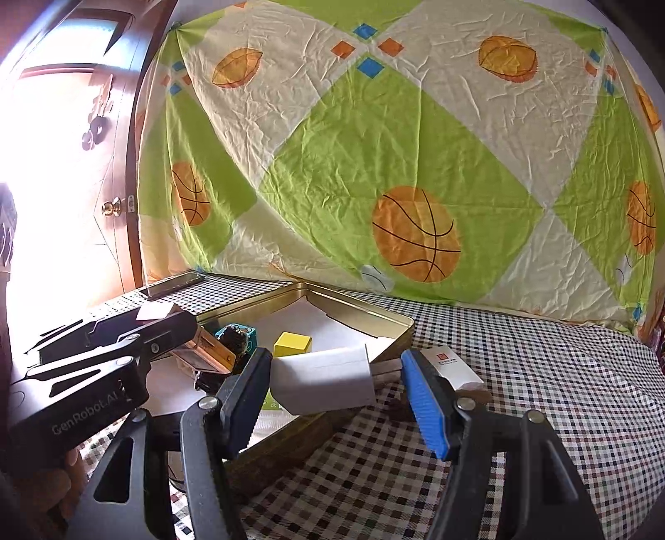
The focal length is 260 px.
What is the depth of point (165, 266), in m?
0.634
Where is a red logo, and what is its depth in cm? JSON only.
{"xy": [442, 357], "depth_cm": 25.6}
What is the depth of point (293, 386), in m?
0.104
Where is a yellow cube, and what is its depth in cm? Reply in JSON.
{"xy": [290, 344], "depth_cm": 21.8}
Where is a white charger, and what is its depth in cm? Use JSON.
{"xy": [324, 380], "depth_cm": 10.4}
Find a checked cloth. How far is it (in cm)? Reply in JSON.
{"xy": [540, 374], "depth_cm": 23.8}
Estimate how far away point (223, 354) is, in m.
0.168
